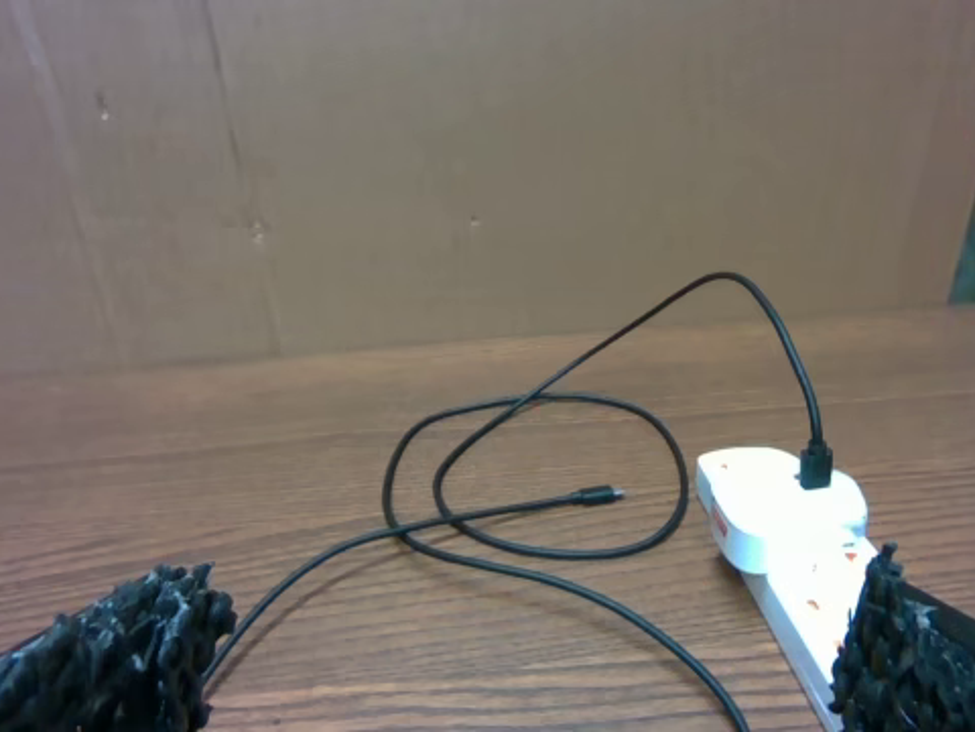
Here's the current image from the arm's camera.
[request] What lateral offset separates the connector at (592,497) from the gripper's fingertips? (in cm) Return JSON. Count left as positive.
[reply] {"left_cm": -3.3}
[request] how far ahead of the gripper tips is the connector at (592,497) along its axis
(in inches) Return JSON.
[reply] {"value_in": 10.2}
